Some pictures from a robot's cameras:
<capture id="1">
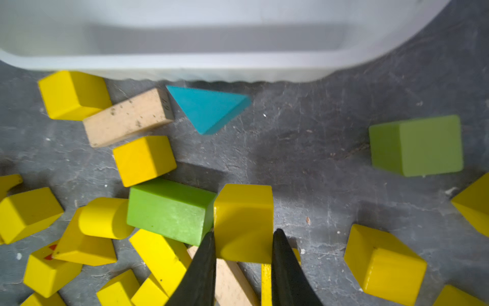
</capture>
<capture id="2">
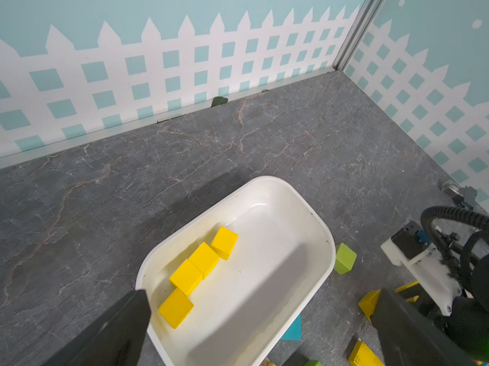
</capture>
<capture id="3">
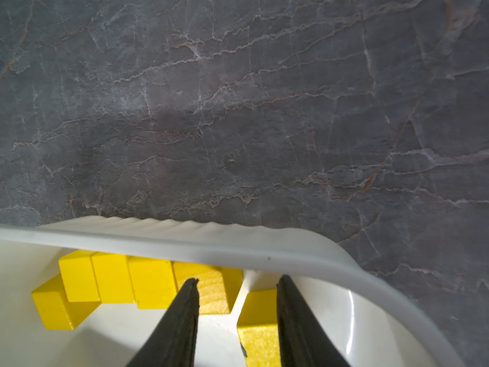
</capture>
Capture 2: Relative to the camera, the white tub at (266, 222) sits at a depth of 40.1 cm.
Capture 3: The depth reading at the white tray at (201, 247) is 7.3 cm.
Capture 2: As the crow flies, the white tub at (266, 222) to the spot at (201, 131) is 21.2 cm.
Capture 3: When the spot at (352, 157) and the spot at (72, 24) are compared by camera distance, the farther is the spot at (72, 24).
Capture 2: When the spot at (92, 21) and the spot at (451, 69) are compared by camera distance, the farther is the spot at (451, 69).
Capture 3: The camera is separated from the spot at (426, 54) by 10.7 cm.
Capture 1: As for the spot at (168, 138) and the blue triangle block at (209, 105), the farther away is the spot at (168, 138).
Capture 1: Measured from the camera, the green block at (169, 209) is 12.5 cm away.
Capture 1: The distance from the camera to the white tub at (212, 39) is 13.7 cm.
